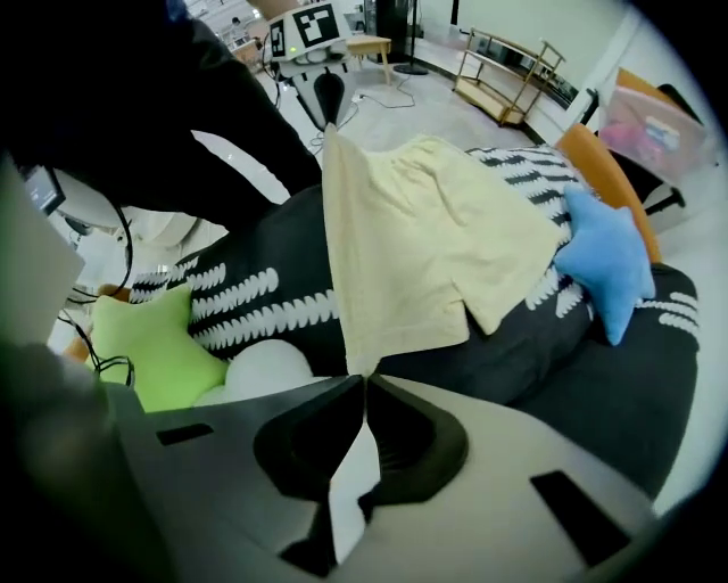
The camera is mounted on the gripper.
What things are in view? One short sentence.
There are robot grippers, pale yellow shorts, a black-and-white patterned sofa, green and blue star cushions, a wheeled cart and a clear plastic bin.
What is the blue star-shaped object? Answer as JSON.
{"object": "cushion"}
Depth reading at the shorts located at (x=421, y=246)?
Its depth is about 9.8 inches.
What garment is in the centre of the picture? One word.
Shorts
